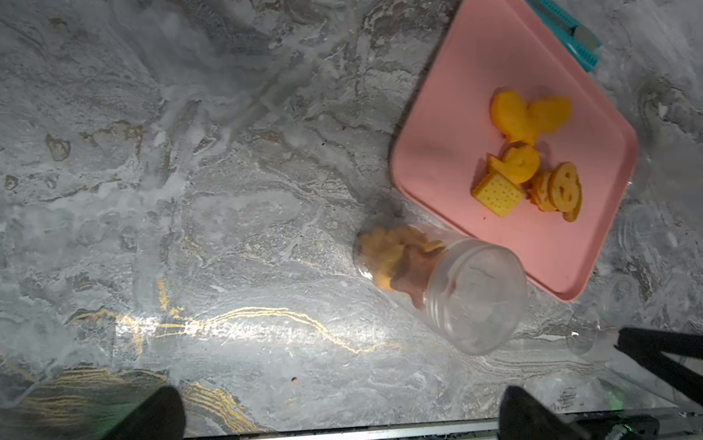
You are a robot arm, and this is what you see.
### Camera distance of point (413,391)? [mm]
342

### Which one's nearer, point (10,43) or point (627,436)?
point (10,43)

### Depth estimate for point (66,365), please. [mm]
225

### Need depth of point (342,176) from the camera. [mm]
290

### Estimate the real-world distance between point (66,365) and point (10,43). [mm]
199

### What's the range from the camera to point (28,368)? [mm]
217

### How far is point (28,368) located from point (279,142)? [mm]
226

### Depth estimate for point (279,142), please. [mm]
267

